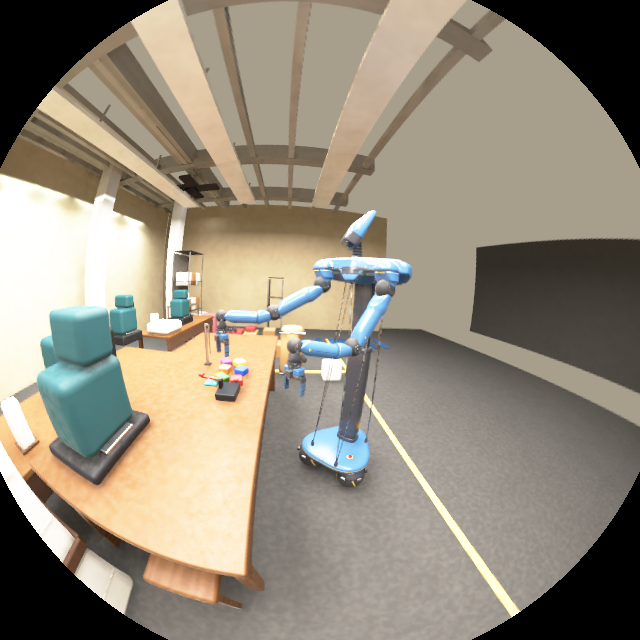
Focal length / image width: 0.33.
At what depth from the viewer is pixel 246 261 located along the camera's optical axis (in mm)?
6588

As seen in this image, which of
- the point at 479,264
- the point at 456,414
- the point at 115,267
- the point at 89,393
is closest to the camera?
the point at 89,393

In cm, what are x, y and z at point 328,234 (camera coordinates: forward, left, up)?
(681.1, -28.7, 288.7)

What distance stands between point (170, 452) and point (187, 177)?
4.30 metres

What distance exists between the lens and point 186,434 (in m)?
0.78

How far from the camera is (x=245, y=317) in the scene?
1185 millimetres

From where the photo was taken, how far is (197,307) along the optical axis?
5.06 meters

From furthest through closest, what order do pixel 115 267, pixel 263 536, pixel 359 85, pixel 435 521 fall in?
pixel 115 267 > pixel 359 85 > pixel 435 521 > pixel 263 536

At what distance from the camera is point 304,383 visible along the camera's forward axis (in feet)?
3.10

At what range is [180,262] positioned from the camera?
451.9 cm

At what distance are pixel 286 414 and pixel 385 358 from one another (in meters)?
2.93

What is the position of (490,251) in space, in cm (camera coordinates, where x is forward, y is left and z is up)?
(726.3, -784.5, 315.2)

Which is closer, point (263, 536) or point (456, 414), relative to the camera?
point (263, 536)

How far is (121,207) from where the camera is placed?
311.2 cm

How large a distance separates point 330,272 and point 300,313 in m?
5.86

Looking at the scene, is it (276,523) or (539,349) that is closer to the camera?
(276,523)

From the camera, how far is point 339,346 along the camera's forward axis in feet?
3.38

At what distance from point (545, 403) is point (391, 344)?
14.195 ft

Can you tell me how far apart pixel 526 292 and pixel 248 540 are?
9851 millimetres

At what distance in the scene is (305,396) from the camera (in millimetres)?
2784

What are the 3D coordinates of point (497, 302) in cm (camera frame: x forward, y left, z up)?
(706.7, -778.0, 76.7)

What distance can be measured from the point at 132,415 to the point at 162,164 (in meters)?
4.72
